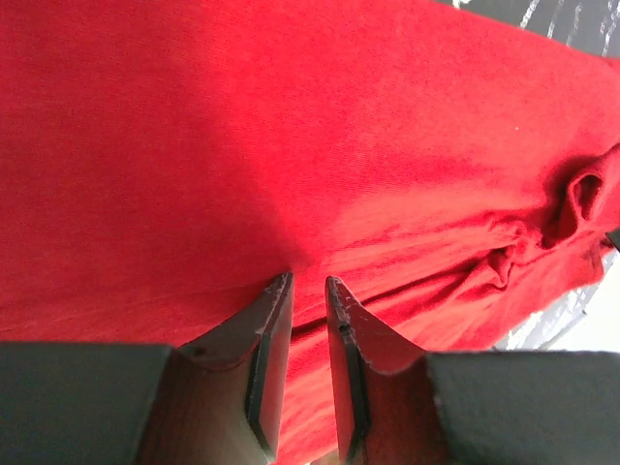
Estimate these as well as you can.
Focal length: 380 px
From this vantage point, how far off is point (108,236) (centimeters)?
~10 centimeters.
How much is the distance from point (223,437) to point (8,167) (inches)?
~3 inches.
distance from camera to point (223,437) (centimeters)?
~6 centimeters.
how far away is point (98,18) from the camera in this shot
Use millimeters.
~79 millimeters.
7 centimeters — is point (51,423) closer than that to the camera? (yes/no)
Yes.
